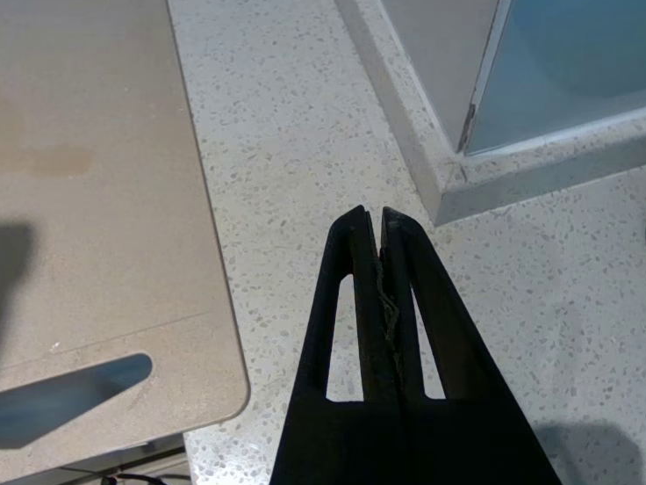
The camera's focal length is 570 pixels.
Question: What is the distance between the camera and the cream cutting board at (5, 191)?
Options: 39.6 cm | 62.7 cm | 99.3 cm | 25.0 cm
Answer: 39.6 cm

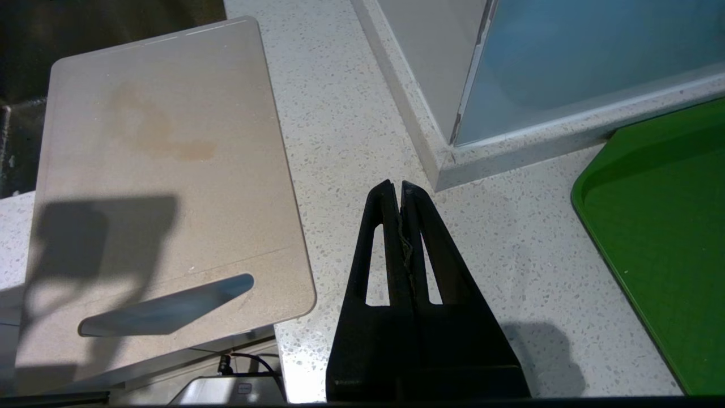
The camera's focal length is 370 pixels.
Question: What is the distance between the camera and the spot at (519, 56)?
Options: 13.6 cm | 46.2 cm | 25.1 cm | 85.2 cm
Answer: 25.1 cm

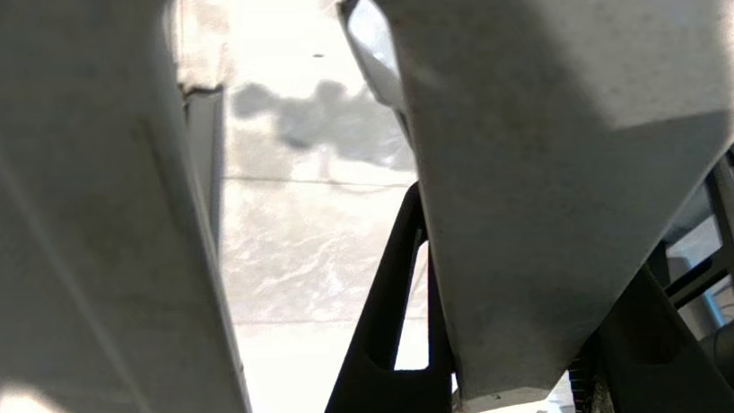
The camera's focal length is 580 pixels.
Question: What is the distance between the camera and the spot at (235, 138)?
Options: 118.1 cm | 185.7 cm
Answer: 118.1 cm

